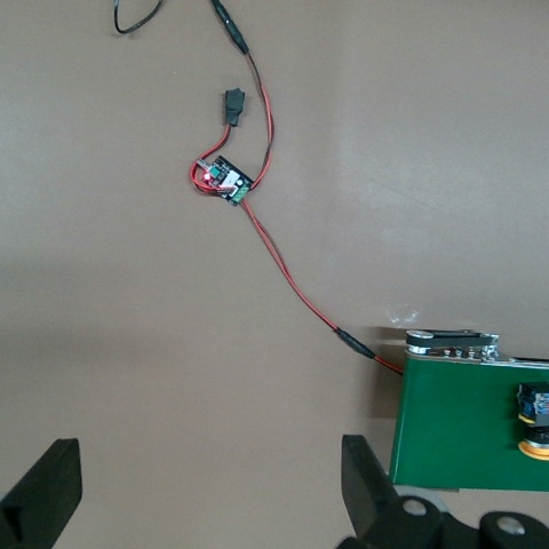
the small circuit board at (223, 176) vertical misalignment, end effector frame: Up by 147 millimeters
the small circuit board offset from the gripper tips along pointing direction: 344 millimeters
